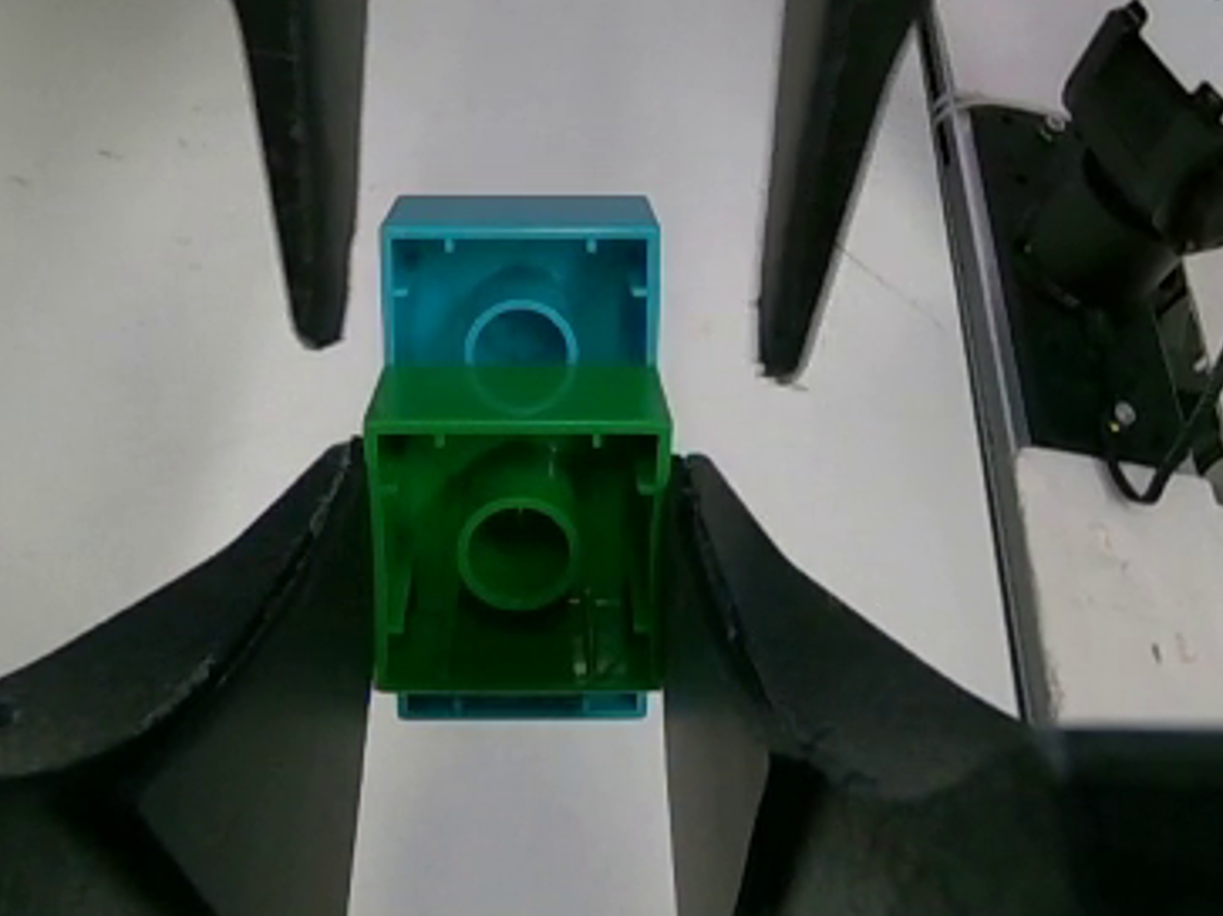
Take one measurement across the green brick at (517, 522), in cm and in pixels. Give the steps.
True size: about 3.4 cm
Opposite edges: (517, 372), (517, 692)
Size in pixels = 692 - 372 = 320 px
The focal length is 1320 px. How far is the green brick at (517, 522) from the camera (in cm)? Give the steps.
Distance from the camera = focal length * true size / size in pixels = 1320 * 3.4 / 320 = 14.0 cm
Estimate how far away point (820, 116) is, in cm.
15.3
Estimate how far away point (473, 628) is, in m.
0.143
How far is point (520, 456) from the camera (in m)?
0.139
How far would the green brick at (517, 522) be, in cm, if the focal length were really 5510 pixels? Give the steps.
Distance from the camera = focal length * true size / size in pixels = 5510 * 3.4 / 320 = 58.5 cm
